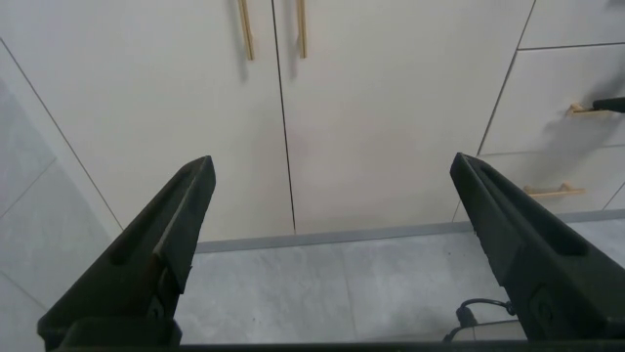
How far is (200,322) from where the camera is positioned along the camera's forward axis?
2.476 ft

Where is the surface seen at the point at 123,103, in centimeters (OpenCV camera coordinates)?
(-31.7, -13.1, 54.4)

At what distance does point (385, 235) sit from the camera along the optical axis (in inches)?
35.52

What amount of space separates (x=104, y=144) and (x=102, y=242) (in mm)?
265

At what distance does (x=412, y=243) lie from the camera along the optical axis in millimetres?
898

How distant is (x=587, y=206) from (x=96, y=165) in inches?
45.81

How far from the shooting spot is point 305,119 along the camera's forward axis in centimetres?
58.9

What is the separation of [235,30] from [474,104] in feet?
1.45

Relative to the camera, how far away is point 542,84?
57.6cm

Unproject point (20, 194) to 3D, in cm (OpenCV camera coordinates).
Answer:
(-48.8, 2.4, 53.6)

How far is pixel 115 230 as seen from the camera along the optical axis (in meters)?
0.75

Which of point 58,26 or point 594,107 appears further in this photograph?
point 594,107

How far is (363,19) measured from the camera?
18.97 inches

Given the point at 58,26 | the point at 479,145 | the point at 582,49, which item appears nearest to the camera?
the point at 58,26

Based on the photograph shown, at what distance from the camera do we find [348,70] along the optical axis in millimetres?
534

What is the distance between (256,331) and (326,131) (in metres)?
0.48

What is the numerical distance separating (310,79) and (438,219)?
502mm

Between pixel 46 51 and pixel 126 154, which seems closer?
pixel 46 51

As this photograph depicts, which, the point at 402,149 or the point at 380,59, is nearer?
the point at 380,59

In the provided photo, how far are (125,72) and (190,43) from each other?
122mm

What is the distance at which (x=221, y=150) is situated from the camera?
621 mm

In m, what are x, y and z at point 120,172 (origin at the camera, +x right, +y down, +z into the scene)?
(-0.379, -0.014, 0.640)

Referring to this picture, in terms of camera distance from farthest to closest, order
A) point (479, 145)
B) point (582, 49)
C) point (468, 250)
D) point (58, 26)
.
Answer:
point (468, 250) > point (479, 145) > point (582, 49) > point (58, 26)
